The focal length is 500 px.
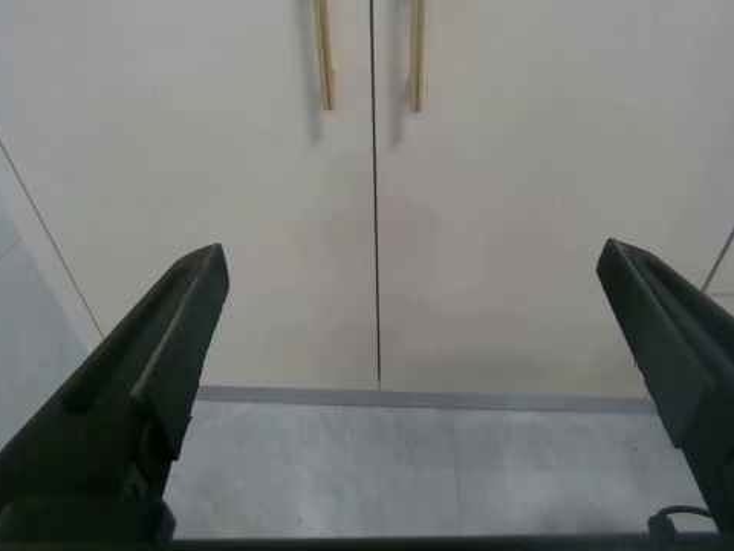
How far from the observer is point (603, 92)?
47.7 centimetres

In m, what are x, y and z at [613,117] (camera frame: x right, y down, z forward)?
(0.245, -0.157, 0.492)

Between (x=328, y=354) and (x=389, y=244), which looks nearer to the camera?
(x=389, y=244)

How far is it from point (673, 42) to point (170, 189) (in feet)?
1.72

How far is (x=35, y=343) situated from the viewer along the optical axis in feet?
2.15

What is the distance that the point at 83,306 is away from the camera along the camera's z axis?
695mm

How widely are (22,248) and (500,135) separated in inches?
22.91

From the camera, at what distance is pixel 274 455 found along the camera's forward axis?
0.81 metres

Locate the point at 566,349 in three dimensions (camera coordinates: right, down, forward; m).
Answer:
(0.288, 0.106, 0.716)

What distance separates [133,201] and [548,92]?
1.514 feet

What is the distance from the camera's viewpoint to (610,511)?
29.15 inches

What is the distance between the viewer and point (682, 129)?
495mm

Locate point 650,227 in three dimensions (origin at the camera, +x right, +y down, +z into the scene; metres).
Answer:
(0.329, -0.056, 0.573)

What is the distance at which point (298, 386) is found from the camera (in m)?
0.80

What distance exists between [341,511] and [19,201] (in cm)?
59.2

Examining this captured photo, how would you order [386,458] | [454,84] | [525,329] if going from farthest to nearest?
[386,458] → [525,329] → [454,84]

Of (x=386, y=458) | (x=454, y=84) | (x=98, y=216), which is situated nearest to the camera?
(x=454, y=84)

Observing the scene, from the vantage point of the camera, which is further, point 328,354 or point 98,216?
point 328,354

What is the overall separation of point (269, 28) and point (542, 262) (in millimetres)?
401

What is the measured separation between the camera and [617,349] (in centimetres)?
70.8

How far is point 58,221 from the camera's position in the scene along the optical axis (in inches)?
23.69

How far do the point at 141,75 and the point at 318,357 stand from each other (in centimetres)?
43.6

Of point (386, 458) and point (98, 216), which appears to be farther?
point (386, 458)
